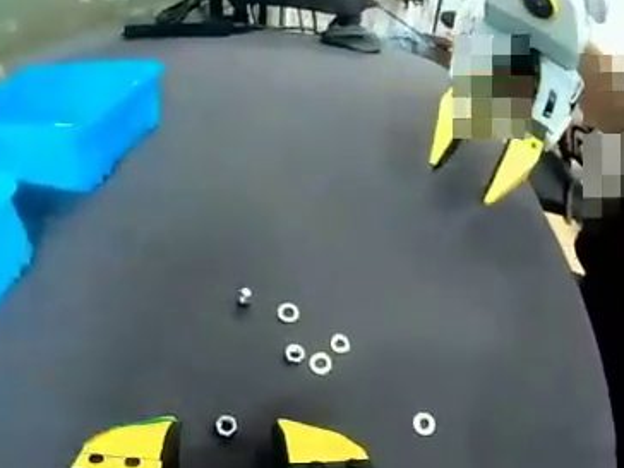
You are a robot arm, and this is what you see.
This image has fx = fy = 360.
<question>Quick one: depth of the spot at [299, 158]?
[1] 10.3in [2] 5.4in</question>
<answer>1</answer>
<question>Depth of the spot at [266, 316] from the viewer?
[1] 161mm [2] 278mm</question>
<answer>1</answer>
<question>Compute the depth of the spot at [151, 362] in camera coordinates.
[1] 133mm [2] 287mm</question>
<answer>1</answer>
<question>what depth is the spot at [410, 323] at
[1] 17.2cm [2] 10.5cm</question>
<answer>1</answer>
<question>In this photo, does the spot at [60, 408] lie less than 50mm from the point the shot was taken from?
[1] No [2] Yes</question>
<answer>1</answer>
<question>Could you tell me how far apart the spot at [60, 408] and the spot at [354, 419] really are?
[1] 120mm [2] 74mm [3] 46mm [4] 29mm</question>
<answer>1</answer>
